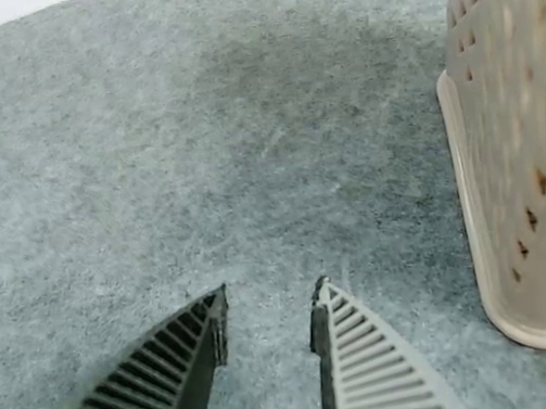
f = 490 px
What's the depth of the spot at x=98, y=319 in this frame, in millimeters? 210 mm
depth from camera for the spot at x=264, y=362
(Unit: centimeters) 17.9 cm
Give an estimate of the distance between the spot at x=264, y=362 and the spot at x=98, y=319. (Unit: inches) 3.1 in
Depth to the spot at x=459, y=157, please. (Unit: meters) 0.199 m
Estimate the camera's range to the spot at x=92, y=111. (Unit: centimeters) 29.7 cm
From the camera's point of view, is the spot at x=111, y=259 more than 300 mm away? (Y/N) N
